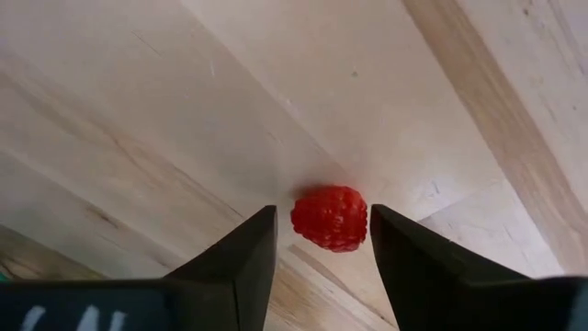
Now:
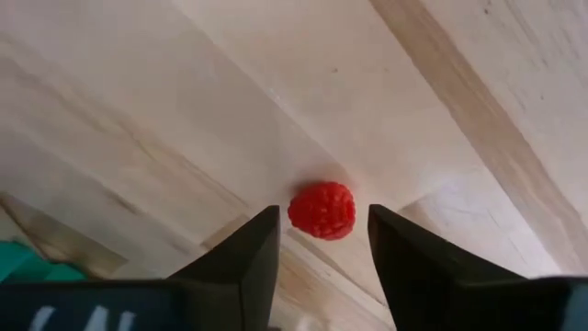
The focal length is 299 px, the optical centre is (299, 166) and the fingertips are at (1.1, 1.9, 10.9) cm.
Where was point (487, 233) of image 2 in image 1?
[502, 248]
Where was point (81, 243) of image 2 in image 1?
[54, 260]
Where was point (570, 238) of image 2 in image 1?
[584, 253]
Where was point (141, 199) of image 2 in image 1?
[124, 212]
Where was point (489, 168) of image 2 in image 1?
[508, 178]
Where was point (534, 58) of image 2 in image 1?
[571, 64]
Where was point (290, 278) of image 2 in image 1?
[289, 295]
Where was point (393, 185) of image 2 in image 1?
[405, 196]
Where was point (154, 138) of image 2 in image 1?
[142, 145]
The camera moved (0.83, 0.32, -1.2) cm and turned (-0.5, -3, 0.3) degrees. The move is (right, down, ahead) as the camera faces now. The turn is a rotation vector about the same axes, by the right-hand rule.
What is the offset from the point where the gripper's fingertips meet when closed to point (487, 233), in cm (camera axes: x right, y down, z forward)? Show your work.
In image 1: (502, 248)
Lens distortion: small
Without the rotation = (502, 248) rotated by (0.5, 3, -0.3) degrees = (526, 247)
Disparity in x = 526 - 487 = 39 px
Pixels from centre = 526 - 299 = 227 px
Depth = (focal length * move right - pixels from centre * move ahead) / disparity = (299 * 0.83 - 227 * (-1.2)) / 39 = (248.17 - (-272.4)) / 39 = 520.57 / 39 = 13.3 cm
Right of the camera = (x - centre x) * depth / focal length = (487 - 299) * 13.3 / 299 = 8.4 cm
Down from the camera = (y - centre y) * depth / focal length = (233 - 166) * 13.3 / 299 = 3.0 cm
Offset = (right, down, depth) - fingertips = (8.4, 3.0, 13.3) - (1.1, 1.9, 10.9) = (7.3, 1.1, 2.4) cm
If I closed now, would that point be between the fingertips? no
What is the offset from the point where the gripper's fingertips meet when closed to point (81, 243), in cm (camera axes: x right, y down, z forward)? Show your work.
In image 1: (54, 260)
Lens distortion: small
Without the rotation = (54, 260) rotated by (0.5, 3, -0.3) degrees = (80, 255)
Disparity in y = 255 - 243 = 12 px
Pixels from centre = 255 - 166 = 89 px
Depth = (focal length * move down - pixels from centre * move ahead) / disparity = (299 * 0.32 - 89 * (-1.2)) / 12 = (95.68 - (-106.8)) / 12 = 202.48 / 12 = 16.9 cm
Right of the camera ~ -12.5 cm
Down from the camera ~ 4.4 cm
Offset = (right, down, depth) - fingertips = (-12.5, 4.4, 16.9) - (1.1, 1.9, 10.9) = (-13.6, 2.5, 6.0) cm
If I closed now, would that point be between the fingertips? no
